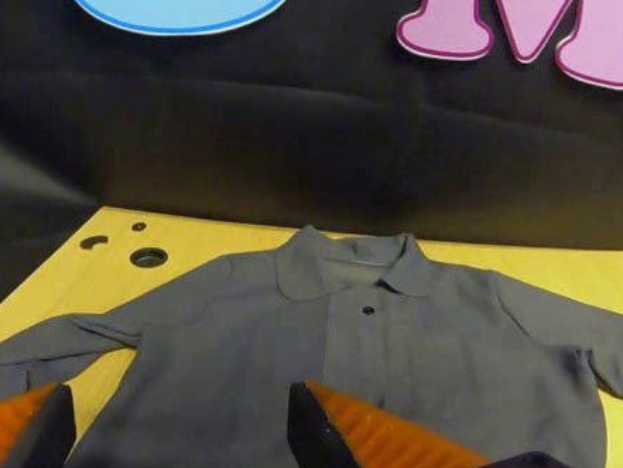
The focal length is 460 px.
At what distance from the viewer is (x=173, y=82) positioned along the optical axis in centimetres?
51.6

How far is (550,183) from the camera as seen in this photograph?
0.59m

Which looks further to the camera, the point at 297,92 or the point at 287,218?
the point at 287,218

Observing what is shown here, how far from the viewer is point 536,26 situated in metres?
0.43

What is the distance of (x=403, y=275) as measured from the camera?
1.950 feet

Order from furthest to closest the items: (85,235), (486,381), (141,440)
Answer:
(85,235)
(486,381)
(141,440)

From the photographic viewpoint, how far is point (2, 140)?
57.9 centimetres

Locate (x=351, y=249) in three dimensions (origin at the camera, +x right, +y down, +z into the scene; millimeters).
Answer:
(59, 26, 660)

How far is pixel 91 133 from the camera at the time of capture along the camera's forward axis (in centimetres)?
58.2

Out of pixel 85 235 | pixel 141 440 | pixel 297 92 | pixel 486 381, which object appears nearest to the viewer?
pixel 141 440

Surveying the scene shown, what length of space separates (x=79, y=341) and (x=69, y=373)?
0.04 m

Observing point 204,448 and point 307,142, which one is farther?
point 307,142

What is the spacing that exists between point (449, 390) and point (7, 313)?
51.0 centimetres

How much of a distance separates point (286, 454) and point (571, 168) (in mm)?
545

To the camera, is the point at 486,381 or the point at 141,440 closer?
the point at 141,440

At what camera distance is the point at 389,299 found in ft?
1.84

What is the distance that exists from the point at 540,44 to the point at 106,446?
0.64 m

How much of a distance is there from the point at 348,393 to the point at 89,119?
52.2 cm

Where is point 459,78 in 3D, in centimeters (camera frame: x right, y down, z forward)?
(18.8, -20.0, 49.6)

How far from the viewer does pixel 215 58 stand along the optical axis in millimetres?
492

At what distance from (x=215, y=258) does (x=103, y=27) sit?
38.2cm

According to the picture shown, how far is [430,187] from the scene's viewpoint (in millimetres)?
627

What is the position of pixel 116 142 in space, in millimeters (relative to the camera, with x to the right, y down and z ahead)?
(-278, -151, 595)
